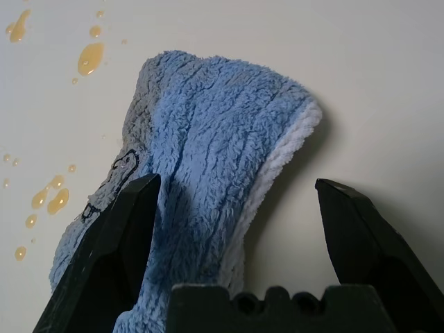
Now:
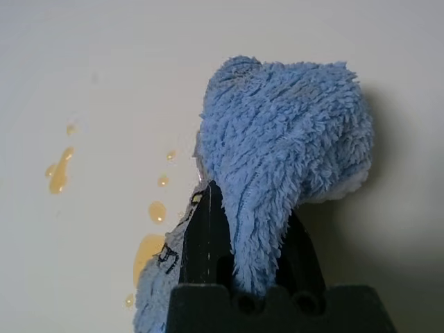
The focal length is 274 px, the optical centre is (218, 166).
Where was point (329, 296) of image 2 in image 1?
on the gripper
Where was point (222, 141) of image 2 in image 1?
moved
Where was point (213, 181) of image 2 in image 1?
on the gripper
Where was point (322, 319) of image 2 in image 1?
on the gripper
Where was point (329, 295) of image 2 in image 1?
on the gripper
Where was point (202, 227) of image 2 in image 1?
on the gripper
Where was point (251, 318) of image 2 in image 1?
on the gripper
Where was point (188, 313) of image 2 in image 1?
on the gripper
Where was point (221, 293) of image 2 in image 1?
on the gripper
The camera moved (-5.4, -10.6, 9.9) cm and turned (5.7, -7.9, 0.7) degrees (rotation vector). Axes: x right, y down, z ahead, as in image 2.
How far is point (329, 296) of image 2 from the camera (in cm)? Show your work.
Match in image 1: it moves with the camera, so can't triangulate
Depth ≈ 6.1 cm
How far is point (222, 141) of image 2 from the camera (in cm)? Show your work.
Match in image 1: it moved, so can't triangulate
Depth ≈ 9.8 cm
